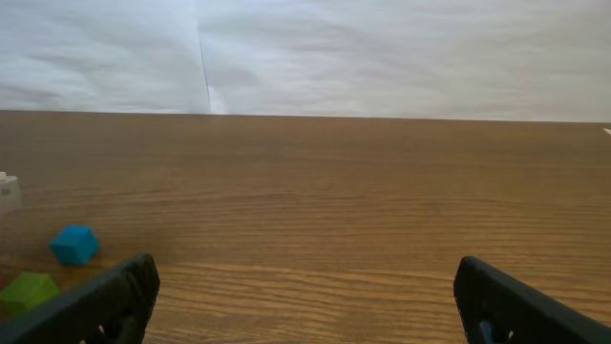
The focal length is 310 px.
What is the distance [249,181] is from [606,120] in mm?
691

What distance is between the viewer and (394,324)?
264mm

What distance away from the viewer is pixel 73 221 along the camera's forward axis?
373 mm

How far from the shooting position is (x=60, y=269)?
1.024ft

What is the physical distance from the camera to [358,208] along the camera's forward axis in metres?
0.392

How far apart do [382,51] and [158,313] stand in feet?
1.694

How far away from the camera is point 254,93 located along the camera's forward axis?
0.614 metres

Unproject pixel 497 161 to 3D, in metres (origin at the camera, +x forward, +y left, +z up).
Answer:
(0.489, -0.305, 0.023)

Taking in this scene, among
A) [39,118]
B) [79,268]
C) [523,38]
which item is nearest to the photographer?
[79,268]

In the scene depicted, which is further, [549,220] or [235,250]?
[549,220]

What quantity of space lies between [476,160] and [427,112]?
15.9 cm

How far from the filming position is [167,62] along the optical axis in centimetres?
59.1

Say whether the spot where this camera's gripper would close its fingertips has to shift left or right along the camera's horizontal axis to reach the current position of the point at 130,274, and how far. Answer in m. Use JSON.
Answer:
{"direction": "left", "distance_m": 0.049}

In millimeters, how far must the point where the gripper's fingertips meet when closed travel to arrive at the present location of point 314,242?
249

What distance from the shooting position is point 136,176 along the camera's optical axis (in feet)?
1.492

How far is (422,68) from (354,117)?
151 mm

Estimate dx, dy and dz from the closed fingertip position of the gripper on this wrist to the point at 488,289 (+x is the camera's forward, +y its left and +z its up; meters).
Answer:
(-0.019, -0.047, 0.001)

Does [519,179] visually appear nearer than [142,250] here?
No

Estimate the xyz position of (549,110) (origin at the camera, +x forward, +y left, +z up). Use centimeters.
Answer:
(59.6, -47.2, 12.5)

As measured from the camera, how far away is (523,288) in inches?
2.96

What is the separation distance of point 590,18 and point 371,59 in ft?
1.153

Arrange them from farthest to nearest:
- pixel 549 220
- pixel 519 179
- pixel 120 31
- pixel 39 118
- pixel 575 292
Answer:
1. pixel 39 118
2. pixel 120 31
3. pixel 519 179
4. pixel 549 220
5. pixel 575 292

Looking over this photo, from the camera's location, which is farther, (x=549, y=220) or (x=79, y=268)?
(x=549, y=220)

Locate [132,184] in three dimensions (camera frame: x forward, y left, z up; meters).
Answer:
(0.436, 0.241, -0.013)

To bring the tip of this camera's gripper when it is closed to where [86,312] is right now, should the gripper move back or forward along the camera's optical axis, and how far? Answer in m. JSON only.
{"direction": "back", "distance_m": 0.030}

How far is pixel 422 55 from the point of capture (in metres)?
0.554

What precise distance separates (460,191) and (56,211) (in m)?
0.522
